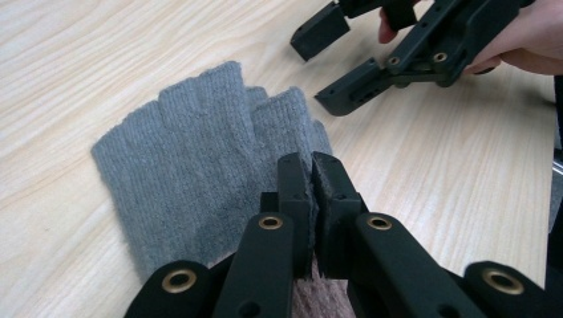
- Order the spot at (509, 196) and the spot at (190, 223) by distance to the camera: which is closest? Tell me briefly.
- That would be the spot at (190, 223).
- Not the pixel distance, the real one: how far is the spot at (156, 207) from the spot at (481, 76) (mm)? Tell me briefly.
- That's roughly 283 millimeters.
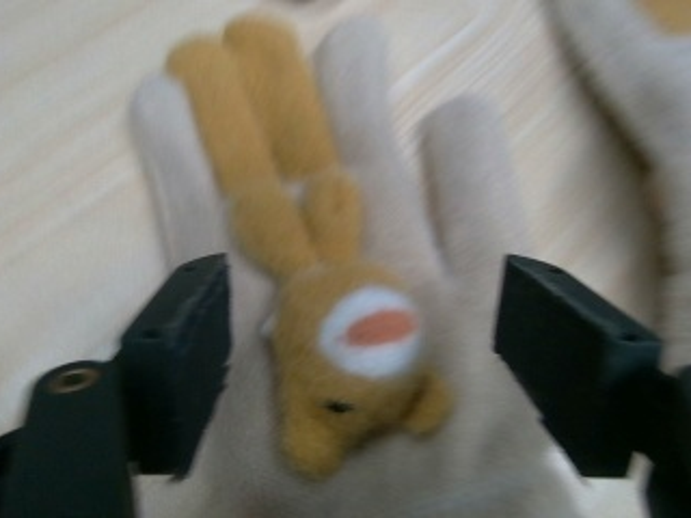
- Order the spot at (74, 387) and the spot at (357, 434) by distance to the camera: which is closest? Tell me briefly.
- That would be the spot at (74, 387).
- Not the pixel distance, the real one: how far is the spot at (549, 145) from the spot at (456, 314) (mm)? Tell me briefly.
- That's roughly 76 millimeters.
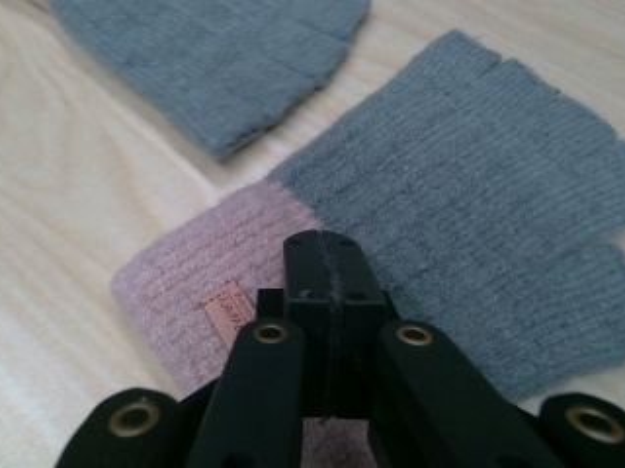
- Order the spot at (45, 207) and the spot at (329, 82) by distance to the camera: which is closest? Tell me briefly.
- That would be the spot at (45, 207).
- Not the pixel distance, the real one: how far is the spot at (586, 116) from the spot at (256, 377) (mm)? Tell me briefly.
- That's roughly 149 millimeters.
